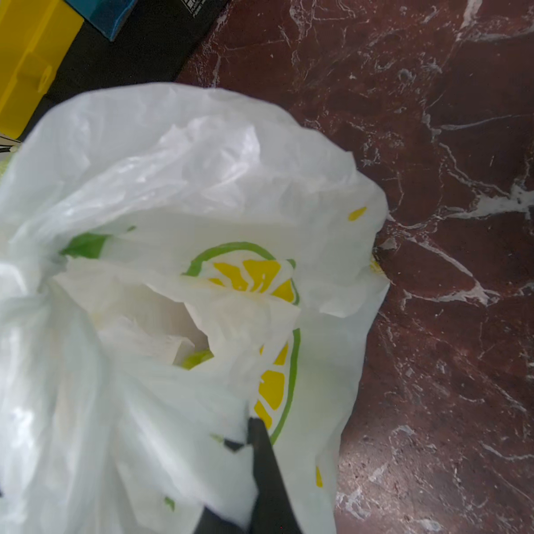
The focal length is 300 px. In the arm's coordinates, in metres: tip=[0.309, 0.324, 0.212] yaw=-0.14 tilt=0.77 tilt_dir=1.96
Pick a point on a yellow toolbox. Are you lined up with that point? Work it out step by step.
Yellow toolbox: at (9, 59)
Going straight down, the gripper lands at: (246, 434)
Error right in the picture ~ -0.273 m
Error up in the picture ~ 0.267 m
Picture right, in the arm's axes = (cos(yaw), sin(yaw)) = (cos(-0.14), sin(-0.14)) = (0.990, -0.140)
Picture up, in the arm's axes = (-sin(yaw), cos(yaw)) = (0.140, 0.990)
Move = error right * picture right + error up * picture up = -0.273 * (0.990, -0.140) + 0.267 * (0.140, 0.990) = (-0.233, 0.303) m
New position = tip + move = (0.309, 0.324) + (-0.233, 0.303) = (0.076, 0.627) m
Length of the move = sqrt((-0.233)**2 + 0.303**2) = 0.382 m
Lined up (within 0.02 m)? 0.382 >= 0.02, so no
